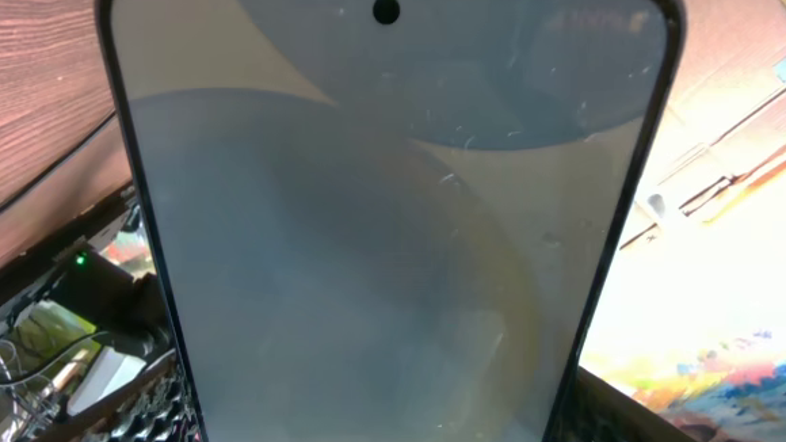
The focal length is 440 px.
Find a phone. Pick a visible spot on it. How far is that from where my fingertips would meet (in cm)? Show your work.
Where the fingertips would meet: at (379, 380), depth ~ 9.5 cm
Phone: at (389, 129), depth ~ 6.2 cm
Ahead = object depth - fingertip depth = 6.2 - 9.5 = -3.3 cm
Right of the fingertips ~ 0.2 cm
Down from the fingertips ~ -4.7 cm
Straight-line distance = sqrt(ahead**2 + right**2 + down**2) = sqrt((-3.3)**2 + 0.2**2 + (-4.7)**2) = 5.7 cm
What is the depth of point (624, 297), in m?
1.077
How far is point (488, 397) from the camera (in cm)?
8.4
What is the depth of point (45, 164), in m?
0.340
